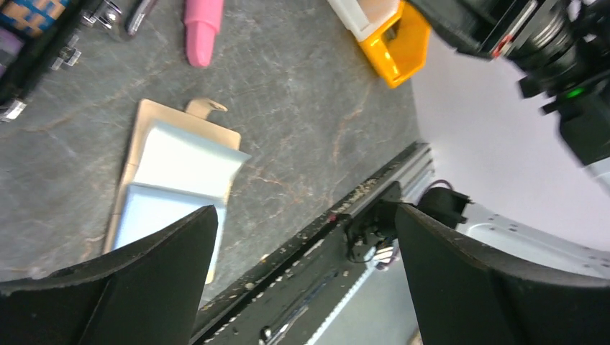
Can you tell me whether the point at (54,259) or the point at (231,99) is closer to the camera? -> The point at (54,259).
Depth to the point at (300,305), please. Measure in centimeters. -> About 41.8 cm.
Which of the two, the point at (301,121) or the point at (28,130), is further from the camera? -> The point at (301,121).
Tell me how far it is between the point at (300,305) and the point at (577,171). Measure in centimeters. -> About 59.9 cm.
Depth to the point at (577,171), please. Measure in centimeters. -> About 60.6 cm.
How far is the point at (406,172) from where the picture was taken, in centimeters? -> About 67.9 cm.
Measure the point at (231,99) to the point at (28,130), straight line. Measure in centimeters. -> About 17.4 cm.
